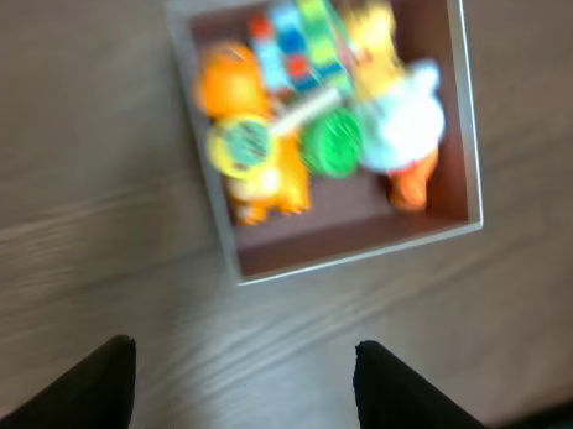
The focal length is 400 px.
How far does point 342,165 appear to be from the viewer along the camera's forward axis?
0.309 m

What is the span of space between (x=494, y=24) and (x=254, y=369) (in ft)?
1.303

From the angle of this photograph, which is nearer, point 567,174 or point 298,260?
point 298,260

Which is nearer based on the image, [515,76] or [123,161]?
[123,161]

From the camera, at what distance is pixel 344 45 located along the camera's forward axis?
0.298 m

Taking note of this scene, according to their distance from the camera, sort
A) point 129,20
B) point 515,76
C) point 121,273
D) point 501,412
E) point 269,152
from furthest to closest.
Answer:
point 501,412
point 515,76
point 121,273
point 129,20
point 269,152

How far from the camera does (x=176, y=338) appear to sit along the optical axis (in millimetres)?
379

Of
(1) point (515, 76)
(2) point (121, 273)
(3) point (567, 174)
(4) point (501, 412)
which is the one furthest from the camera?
(4) point (501, 412)

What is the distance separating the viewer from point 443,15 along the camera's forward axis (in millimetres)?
293

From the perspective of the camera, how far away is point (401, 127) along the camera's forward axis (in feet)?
1.005

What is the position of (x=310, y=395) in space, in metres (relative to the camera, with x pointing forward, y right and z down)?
(0.420, 0.023, 0.187)

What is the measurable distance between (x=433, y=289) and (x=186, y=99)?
1.004 ft

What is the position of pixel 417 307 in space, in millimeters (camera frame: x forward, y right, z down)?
(425, 133, 95)

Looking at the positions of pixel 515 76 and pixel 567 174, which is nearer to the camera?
pixel 515 76

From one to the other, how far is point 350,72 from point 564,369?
1.387 feet

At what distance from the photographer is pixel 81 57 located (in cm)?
31.6

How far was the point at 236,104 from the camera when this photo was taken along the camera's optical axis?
0.939 ft

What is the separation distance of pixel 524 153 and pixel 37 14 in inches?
18.02

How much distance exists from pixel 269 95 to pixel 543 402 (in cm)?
46.8

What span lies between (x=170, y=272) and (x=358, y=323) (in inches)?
7.67

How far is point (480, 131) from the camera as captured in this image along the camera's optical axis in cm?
40.1

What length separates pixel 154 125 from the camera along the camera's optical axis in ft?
1.113

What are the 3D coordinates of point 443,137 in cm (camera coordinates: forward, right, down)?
(32.9, 12.3, -6.1)
